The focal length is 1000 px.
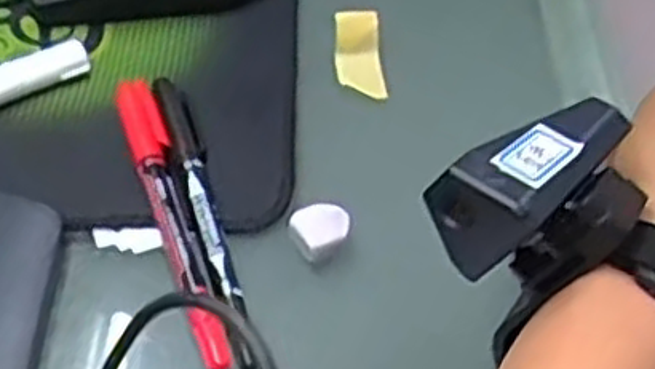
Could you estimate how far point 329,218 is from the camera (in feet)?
1.201

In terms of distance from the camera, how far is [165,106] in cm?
39.9

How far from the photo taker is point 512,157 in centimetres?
28.2

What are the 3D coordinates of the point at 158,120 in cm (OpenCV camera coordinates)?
(-6.6, -2.5, 39.0)

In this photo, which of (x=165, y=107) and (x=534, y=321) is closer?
(x=534, y=321)

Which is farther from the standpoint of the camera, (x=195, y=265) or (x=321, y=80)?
(x=321, y=80)

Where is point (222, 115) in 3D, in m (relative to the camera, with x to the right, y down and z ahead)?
(-0.043, -0.028, 0.407)

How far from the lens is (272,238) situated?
36.9 centimetres

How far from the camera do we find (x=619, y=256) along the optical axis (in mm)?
279

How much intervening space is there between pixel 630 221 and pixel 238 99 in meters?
0.188

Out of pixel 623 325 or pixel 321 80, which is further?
pixel 321 80

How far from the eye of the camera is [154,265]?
14.12 inches

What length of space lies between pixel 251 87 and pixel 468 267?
0.169 m

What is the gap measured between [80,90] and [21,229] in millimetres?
87

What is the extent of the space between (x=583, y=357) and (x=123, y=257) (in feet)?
0.572

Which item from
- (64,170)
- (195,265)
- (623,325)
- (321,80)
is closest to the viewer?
(623,325)

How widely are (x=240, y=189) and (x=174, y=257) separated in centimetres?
4.2

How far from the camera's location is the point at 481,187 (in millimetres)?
272

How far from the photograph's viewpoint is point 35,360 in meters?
0.326

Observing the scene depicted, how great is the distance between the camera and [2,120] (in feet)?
1.331

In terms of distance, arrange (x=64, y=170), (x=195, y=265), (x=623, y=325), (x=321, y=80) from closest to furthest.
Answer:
(x=623, y=325) < (x=195, y=265) < (x=64, y=170) < (x=321, y=80)

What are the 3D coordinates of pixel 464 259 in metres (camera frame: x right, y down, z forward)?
(0.039, 0.021, 0.286)

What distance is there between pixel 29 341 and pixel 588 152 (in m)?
0.187
